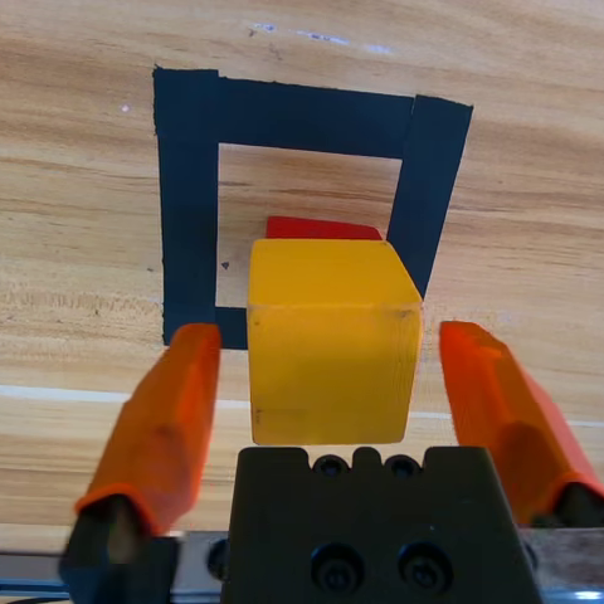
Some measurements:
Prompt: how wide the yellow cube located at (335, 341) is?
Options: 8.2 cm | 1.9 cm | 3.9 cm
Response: 3.9 cm

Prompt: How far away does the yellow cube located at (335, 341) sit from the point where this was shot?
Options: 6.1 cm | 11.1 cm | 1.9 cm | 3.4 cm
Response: 11.1 cm

